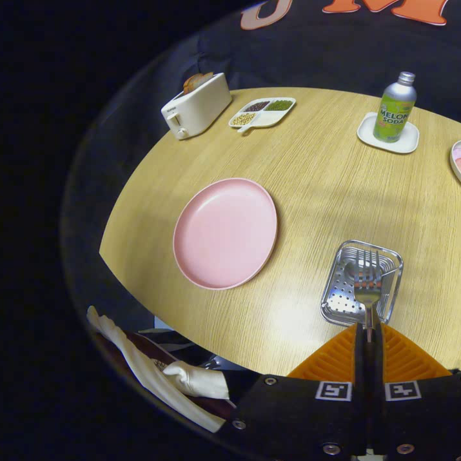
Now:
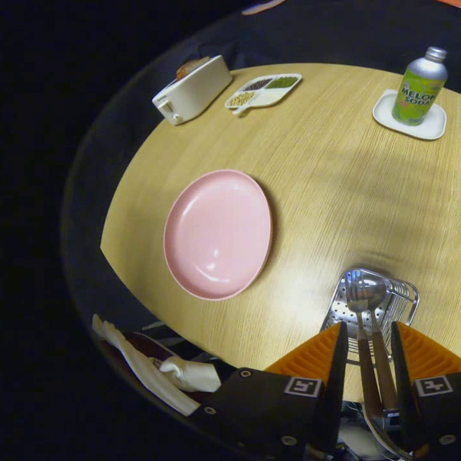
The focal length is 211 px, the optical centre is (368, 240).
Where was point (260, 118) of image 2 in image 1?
[261, 137]
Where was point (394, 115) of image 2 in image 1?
[375, 134]
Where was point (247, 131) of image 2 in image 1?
[251, 148]
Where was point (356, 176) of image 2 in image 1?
[345, 185]
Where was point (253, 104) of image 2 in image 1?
[255, 124]
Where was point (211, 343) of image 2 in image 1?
[212, 338]
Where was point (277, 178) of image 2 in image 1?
[279, 187]
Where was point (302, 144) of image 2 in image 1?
[299, 159]
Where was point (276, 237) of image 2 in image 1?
[280, 234]
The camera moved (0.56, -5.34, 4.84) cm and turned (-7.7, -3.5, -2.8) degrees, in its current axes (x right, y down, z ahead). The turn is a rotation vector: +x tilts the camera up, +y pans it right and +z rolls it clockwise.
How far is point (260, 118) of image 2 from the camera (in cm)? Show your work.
Same point in image 1: (261, 137)
Lens distortion: too large to triangulate
Estimated depth ~ 30.0 cm
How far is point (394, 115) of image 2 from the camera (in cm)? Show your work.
Same point in image 1: (375, 134)
Lens distortion: too large to triangulate
Estimated depth ~ 31.4 cm
